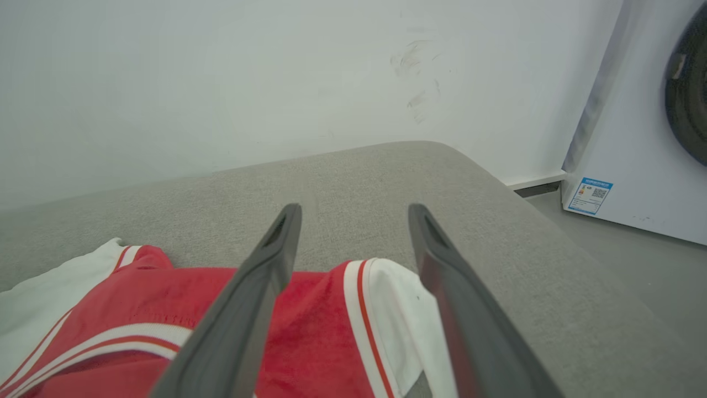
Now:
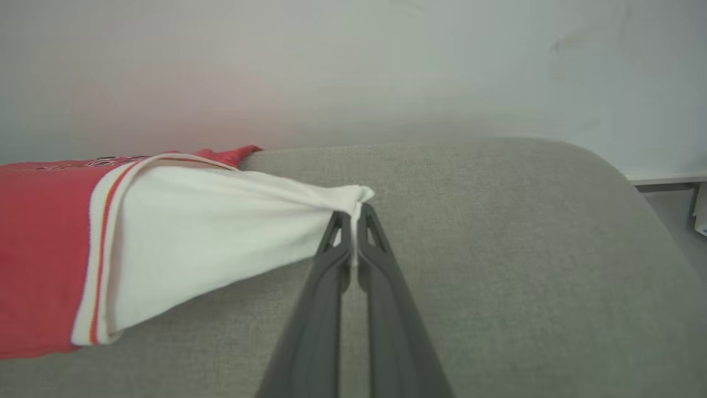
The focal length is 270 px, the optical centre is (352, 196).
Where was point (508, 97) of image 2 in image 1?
[412, 133]
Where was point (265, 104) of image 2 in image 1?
[266, 148]
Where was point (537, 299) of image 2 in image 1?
[412, 177]
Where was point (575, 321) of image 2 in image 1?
[432, 181]
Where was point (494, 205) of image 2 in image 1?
[393, 155]
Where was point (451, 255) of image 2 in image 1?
[370, 169]
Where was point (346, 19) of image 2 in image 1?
[310, 96]
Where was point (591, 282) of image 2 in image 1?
[441, 171]
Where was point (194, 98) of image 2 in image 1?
[222, 147]
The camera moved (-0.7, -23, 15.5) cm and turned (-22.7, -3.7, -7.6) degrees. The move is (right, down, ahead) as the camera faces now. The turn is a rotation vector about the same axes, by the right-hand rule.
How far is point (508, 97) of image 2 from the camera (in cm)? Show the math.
Same point in image 1: (412, 133)
Lens distortion: small
With the camera's turn undone = (412, 133) rotated by (22.7, 3.7, 7.6) degrees = (462, 11)
Parallax in y = 11 − 97 = -86 px
Pixels from centre = 11 − 196 = -185 px
Depth = (focal length × move down − pixels from centre × move ahead) ÷ parallax = (270 × (-23) − (-185) × 15.5) ÷ (-86) = (-6210 − (-2867.5)) ÷ (-86) = -3342.5 ÷ (-86) = 38.9 cm
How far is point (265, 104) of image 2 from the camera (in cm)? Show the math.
Same point in image 1: (266, 148)
Lens distortion: small
With the camera's turn undone = (266, 148) rotated by (22.7, 3.7, 7.6) degrees = (288, 12)
Parallax in y = 12 − 104 = -92 px
Pixels from centre = 12 − 196 = -184 px
Depth = (focal length × move down − pixels from centre × move ahead) ÷ parallax = (270 × (-23) − (-184) × 15.5) ÷ (-92) = (-6210 − (-2852)) ÷ (-92) = -3358 ÷ (-92) = 36.5 cm
